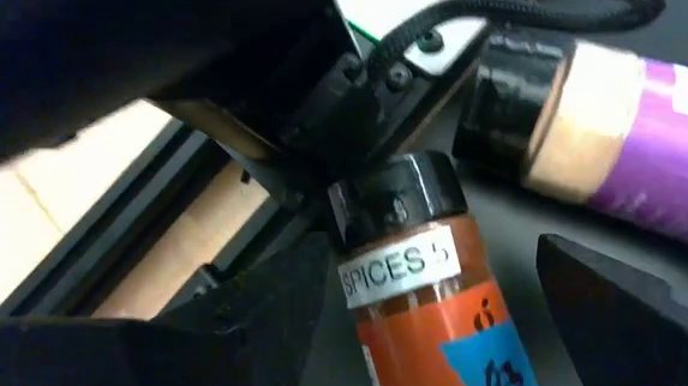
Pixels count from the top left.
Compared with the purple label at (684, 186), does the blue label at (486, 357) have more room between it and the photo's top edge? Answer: yes
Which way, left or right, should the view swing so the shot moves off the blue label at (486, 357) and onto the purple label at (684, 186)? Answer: right
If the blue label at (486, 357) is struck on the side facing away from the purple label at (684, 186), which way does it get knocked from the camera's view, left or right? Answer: right
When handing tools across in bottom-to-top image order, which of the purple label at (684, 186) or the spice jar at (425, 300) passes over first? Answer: the spice jar
